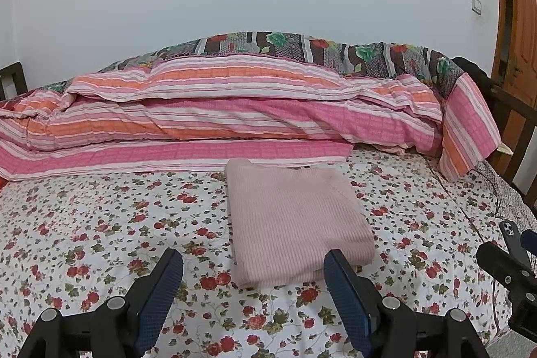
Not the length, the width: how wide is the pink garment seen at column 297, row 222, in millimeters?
205mm
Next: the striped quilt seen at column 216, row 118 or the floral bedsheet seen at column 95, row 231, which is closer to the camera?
The floral bedsheet
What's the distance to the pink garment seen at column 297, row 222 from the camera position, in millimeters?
360mm
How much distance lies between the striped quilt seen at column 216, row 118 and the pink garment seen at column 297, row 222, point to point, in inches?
13.0in
